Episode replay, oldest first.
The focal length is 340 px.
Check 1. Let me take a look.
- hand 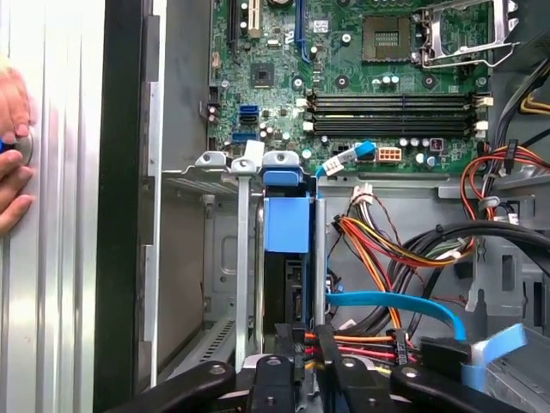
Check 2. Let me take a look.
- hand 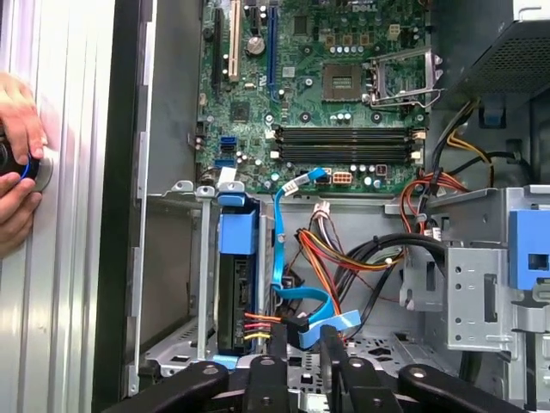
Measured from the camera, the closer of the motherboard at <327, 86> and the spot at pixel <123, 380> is the spot at pixel <123, 380>.
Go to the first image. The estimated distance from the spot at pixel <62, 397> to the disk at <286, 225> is 33.1 centimeters.
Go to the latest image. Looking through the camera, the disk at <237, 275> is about 22.8 centimeters away.
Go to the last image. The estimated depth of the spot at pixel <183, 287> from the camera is 35.7 centimeters.
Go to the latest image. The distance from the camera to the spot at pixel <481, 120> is 35.8 centimeters.
